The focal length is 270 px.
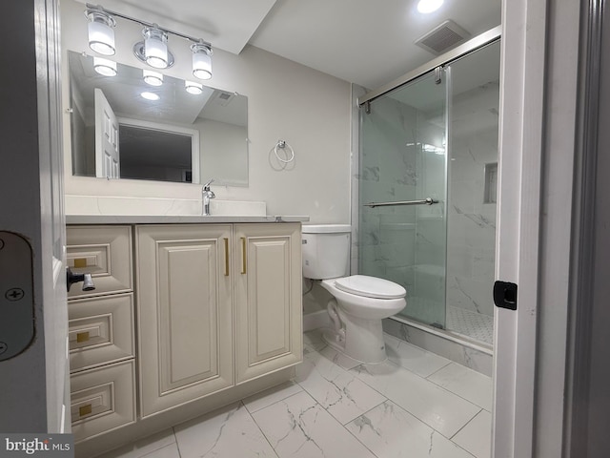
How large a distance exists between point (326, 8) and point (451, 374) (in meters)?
2.10

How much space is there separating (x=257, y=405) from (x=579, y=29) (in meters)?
1.54

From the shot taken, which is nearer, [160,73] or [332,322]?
[160,73]

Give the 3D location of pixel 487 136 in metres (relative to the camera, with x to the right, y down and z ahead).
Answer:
(1.53, -0.77, 2.25)

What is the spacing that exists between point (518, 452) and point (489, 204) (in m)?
2.20

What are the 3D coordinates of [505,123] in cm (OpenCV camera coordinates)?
(35, -19, 47)

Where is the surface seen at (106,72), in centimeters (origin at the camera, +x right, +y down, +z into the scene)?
(-100, -79, 135)

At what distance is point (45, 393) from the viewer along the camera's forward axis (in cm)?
21

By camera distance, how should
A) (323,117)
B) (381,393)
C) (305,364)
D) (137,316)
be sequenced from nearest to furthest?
1. (137,316)
2. (381,393)
3. (305,364)
4. (323,117)

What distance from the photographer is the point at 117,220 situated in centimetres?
92

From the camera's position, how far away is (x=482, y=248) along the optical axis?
7.42 feet

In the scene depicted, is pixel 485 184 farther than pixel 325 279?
Yes

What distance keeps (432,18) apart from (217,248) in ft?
5.56

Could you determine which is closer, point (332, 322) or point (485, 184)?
point (332, 322)

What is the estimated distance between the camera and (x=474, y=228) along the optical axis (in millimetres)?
2326

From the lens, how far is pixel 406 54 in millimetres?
1830

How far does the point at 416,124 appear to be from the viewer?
2.09 m

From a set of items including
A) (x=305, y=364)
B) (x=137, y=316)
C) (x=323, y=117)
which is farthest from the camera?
(x=323, y=117)

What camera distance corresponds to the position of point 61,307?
0.44 metres

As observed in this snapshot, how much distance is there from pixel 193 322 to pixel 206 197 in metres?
0.73

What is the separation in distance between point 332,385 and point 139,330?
3.16 feet

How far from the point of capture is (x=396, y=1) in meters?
1.38

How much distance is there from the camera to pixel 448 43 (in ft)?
5.61
